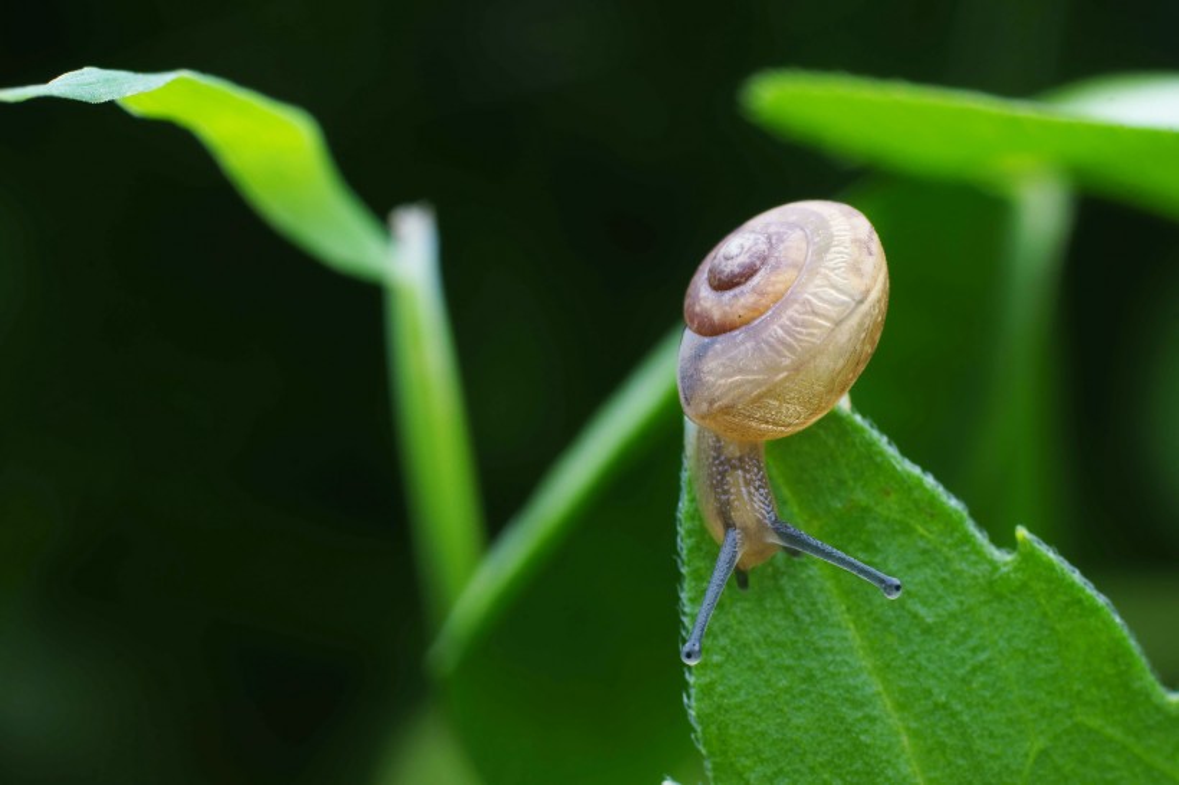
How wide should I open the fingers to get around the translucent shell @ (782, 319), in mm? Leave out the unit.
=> 11
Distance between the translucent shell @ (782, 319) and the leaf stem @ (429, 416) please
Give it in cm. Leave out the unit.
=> 2.8
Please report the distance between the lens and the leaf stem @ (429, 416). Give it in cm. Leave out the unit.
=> 10.6
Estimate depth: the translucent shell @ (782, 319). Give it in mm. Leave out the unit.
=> 84
